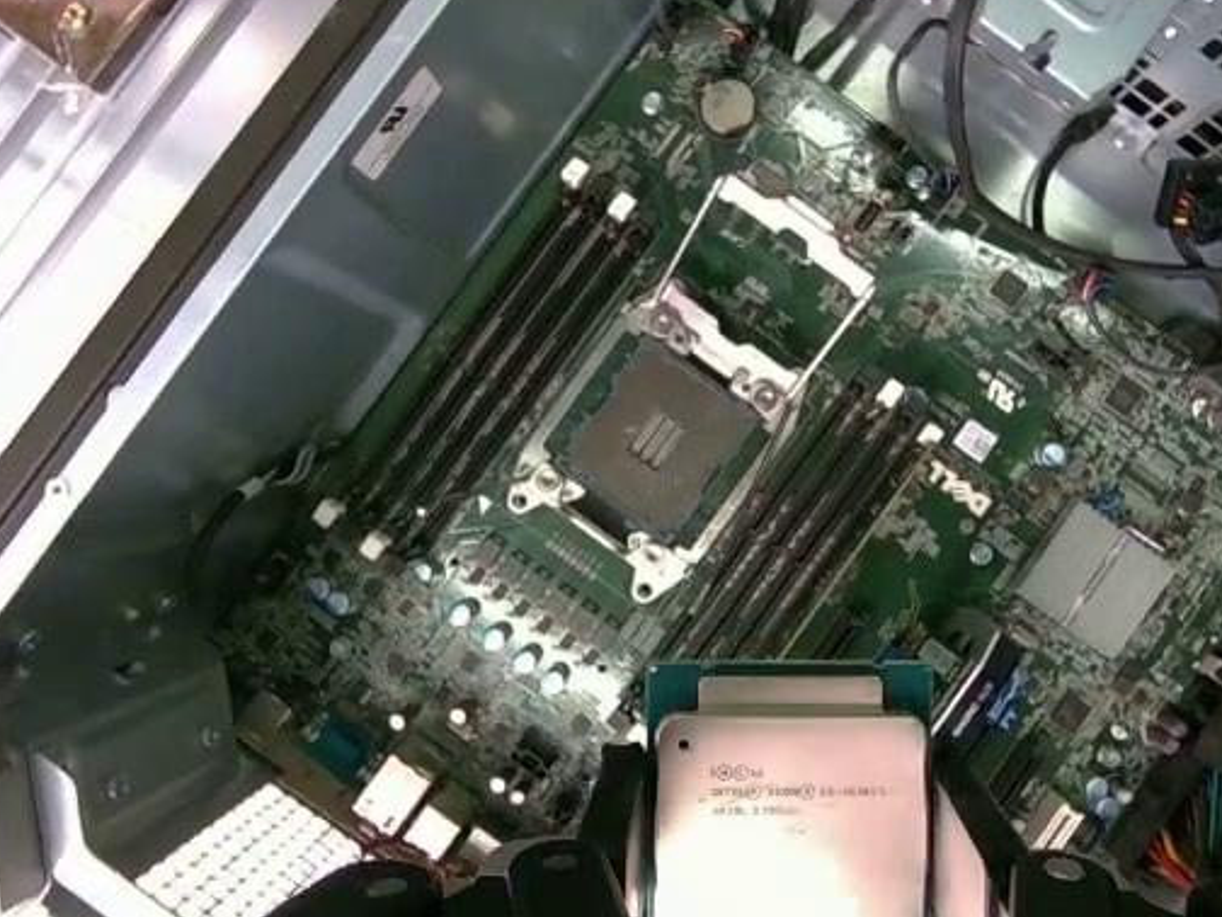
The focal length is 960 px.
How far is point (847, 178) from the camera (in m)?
0.354
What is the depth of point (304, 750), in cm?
33.4
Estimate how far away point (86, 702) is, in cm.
24.0
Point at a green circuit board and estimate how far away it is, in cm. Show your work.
Position in the image: (1063, 450)
Endpoints: (437, 327), (1094, 801)
Apparent size = sqrt((1094 - 437)**2 + (801 - 327)**2) = 810 px
True size ~ 29.6 cm
Depth = focal length * true size / apparent size = 960 * 29.6 / 810 = 35.1 cm
